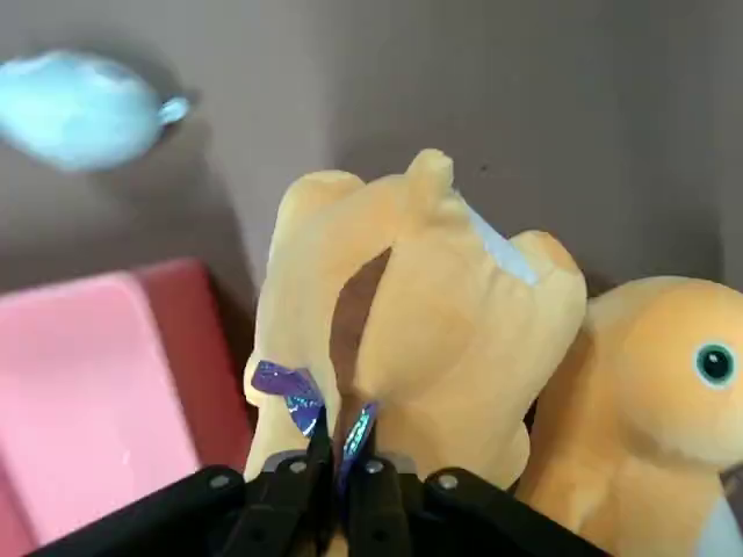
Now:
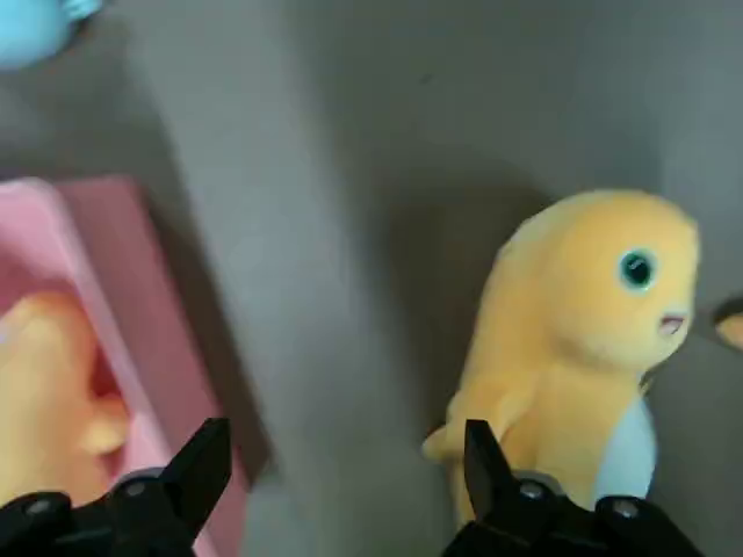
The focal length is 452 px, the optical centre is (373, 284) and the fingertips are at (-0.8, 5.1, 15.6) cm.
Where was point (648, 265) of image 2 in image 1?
[728, 358]
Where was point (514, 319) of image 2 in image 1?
[583, 409]
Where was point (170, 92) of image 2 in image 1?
[241, 181]
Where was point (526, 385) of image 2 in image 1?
[599, 480]
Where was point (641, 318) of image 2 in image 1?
[721, 414]
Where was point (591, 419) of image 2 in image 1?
[672, 522]
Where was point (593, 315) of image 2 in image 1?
[670, 409]
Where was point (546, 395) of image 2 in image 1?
[621, 492]
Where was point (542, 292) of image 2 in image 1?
[613, 383]
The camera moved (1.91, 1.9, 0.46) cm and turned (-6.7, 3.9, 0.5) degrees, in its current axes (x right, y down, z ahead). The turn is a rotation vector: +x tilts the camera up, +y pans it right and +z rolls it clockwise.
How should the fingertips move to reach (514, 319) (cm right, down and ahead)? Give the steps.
In image 1: (583, 409)
Lens distortion: small
Without the rotation = (583, 409) rotated by (6.7, -3.9, -0.5) degrees = (543, 349)
Parallax in y = 349 - 319 = 30 px
Pixels from centre = 349 - 284 = 65 px
Depth = (focal length * move down - pixels from centre * move ahead) / parallax = (452 * 1.9 - 65 * 0.46) / 30 = (858.8 - 29.9) / 30 = 828.9 / 30 = 27.6 cm
Right of the camera = (x - centre x) * depth / focal length = (514 - 373) * 27.6 / 452 = 8.6 cm
Down from the camera = (y - centre y) * depth / focal length = (319 - 284) * 27.6 / 452 = 2.1 cm
Offset = (right, down, depth) - fingertips = (8.6, 2.1, 27.6) - (-0.8, 5.1, 15.6) = (9.4, -3.0, 12.0) cm
Would closing now pinch that exact spot? no
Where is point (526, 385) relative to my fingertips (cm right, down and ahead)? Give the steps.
In image 1: (599, 480)
Lens distortion: small
Without the rotation = (599, 480) rotated by (6.7, -3.9, -0.5) degrees = (555, 413)
Parallax in x = 555 - 526 = 29 px
Pixels from centre = 555 - 373 = 182 px
Depth = (focal length * move right - pixels from centre * move ahead) / parallax = (452 * 1.91 - 182 * 0.46) / 29 = (863.32 - 83.72) / 29 = 779.6 / 29 = 26.9 cm
Right of the camera = (x - centre x) * depth / focal length = (526 - 373) * 26.9 / 452 = 9.1 cm
Down from the camera = (y - centre y) * depth / focal length = (385 - 284) * 26.9 / 452 = 6.0 cm
Offset = (right, down, depth) - fingertips = (9.1, 6.0, 26.9) - (-0.8, 5.1, 15.6) = (9.9, 0.9, 11.3) cm
Would closing now pinch that exact spot? no
